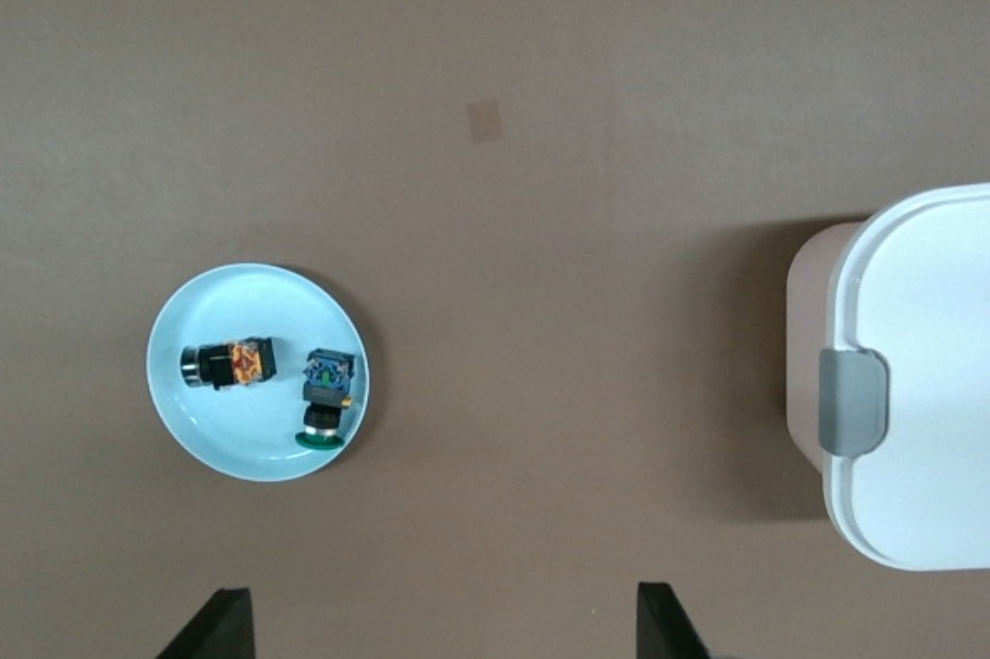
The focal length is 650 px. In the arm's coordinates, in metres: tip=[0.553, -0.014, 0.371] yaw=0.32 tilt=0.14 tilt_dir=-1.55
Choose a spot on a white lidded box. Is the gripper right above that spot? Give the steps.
White lidded box: pixel (938, 379)
Spot straight below the gripper: (497, 323)
Gap right in the image: about 0.263 m
Gap up in the image: about -0.008 m
Image right, in the arm's axes = (cos(yaw), sin(yaw)) = (cos(0.32), sin(0.32)) = (0.949, 0.315)
Image up, in the arm's axes = (-sin(yaw), cos(yaw)) = (-0.315, 0.949)
Move = gap right * image right + gap up * image up = 0.263 * (0.949, 0.315) + (-0.008) * (-0.315, 0.949) = (0.252, 0.075) m
Target = tip + move = (0.553, -0.014) + (0.252, 0.075) = (0.805, 0.061) m
Distance to move = sqrt(0.252^2 + 0.075^2) = 0.263 m
Lined up (within 0.02 m)? 0.263 >= 0.02, so no
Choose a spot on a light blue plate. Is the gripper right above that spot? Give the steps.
Light blue plate: pixel (249, 450)
Spot straight below the gripper: (497, 323)
Gap right in the image: about -0.217 m
Gap up in the image: about -0.107 m
Image right, in the arm's axes = (cos(yaw), sin(yaw)) = (cos(0.32), sin(0.32)) = (0.949, 0.315)
Image up, in the arm's axes = (-sin(yaw), cos(yaw)) = (-0.315, 0.949)
Move = gap right * image right + gap up * image up = -0.217 * (0.949, 0.315) + (-0.107) * (-0.315, 0.949) = (-0.172, -0.170) m
Target = tip + move = (0.553, -0.014) + (-0.172, -0.170) = (0.381, -0.184) m
Distance to move = sqrt((-0.172)^2 + (-0.170)^2) = 0.242 m
Lined up (within 0.02 m)? 0.242 >= 0.02, so no
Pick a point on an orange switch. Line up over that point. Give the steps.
Orange switch: pixel (225, 363)
Spot straight below the gripper: (497, 323)
Gap right in the image: about -0.216 m
Gap up in the image: about -0.022 m
Image right, in the arm's axes = (cos(yaw), sin(yaw)) = (cos(0.32), sin(0.32)) = (0.949, 0.315)
Image up, in the arm's axes = (-sin(yaw), cos(yaw)) = (-0.315, 0.949)
Move = gap right * image right + gap up * image up = -0.216 * (0.949, 0.315) + (-0.022) * (-0.315, 0.949) = (-0.198, -0.089) m
Target = tip + move = (0.553, -0.014) + (-0.198, -0.089) = (0.355, -0.103) m
Distance to move = sqrt((-0.198)^2 + (-0.089)^2) = 0.217 m
Lined up before moving (within 0.02 m)? 0.217 >= 0.02, so no
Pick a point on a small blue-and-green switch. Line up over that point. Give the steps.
Small blue-and-green switch: pixel (333, 389)
Spot straight below the gripper: (497, 323)
Gap right in the image: about -0.132 m
Gap up in the image: about -0.047 m
Image right, in the arm's axes = (cos(yaw), sin(yaw)) = (cos(0.32), sin(0.32)) = (0.949, 0.315)
Image up, in the arm's axes = (-sin(yaw), cos(yaw)) = (-0.315, 0.949)
Move = gap right * image right + gap up * image up = -0.132 * (0.949, 0.315) + (-0.047) * (-0.315, 0.949) = (-0.110, -0.086) m
Target = tip + move = (0.553, -0.014) + (-0.110, -0.086) = (0.443, -0.100) m
Distance to move = sqrt((-0.110)^2 + (-0.086)^2) = 0.140 m
Lined up before moving (within 0.02 m)? 0.140 >= 0.02, so no
